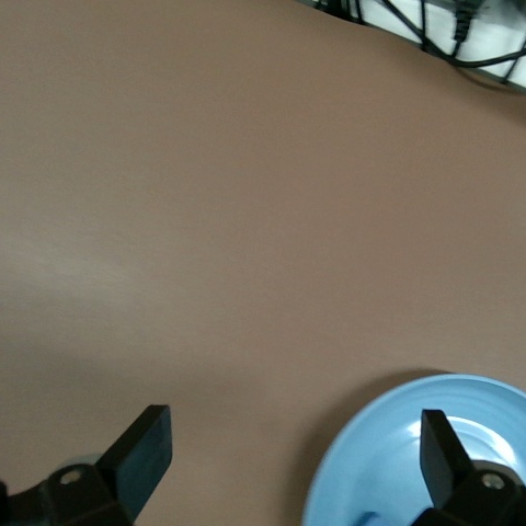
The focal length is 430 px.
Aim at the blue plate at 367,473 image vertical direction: down
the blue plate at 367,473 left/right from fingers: 4 centimeters right
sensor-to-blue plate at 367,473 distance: 28 centimeters
